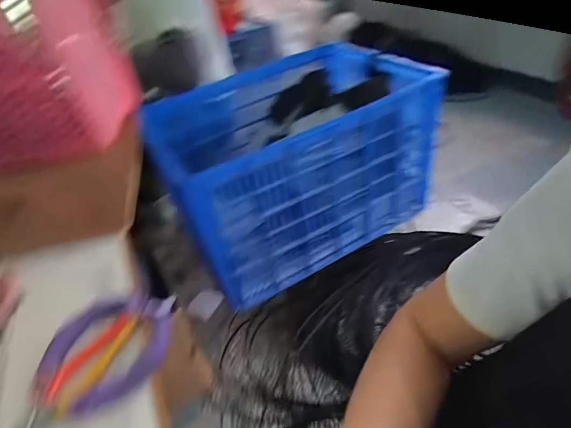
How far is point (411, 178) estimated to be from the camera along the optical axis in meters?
1.03

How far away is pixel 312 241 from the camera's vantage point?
3.087ft

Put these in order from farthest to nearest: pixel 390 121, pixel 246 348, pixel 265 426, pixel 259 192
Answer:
pixel 246 348 → pixel 265 426 → pixel 390 121 → pixel 259 192

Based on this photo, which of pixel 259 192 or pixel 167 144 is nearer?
pixel 259 192

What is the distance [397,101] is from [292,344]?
29.10 inches

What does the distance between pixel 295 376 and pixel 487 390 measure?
788 millimetres

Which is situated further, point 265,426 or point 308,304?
point 308,304

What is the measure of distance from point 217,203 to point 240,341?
0.53 metres

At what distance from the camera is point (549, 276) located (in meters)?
0.26

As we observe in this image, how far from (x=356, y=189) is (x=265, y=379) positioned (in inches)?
23.62

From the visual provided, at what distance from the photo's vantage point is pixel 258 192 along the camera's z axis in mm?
796

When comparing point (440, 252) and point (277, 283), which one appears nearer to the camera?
point (277, 283)

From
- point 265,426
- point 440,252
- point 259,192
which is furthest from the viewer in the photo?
point 440,252

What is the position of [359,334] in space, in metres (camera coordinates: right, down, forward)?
(0.229, 0.373, 1.177)

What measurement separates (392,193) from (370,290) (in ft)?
1.30

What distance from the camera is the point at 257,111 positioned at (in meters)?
1.22

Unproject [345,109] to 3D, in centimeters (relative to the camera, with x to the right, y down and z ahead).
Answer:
(15.8, -27.6, 100.3)

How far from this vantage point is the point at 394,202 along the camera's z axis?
1.03 metres

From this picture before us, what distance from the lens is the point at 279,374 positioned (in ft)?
3.56

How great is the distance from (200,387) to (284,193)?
2.034 feet

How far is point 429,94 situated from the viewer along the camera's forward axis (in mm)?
953

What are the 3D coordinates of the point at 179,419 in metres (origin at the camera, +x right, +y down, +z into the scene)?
(-0.272, 0.529, 0.979)

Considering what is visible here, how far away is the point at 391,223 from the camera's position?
108.7 centimetres
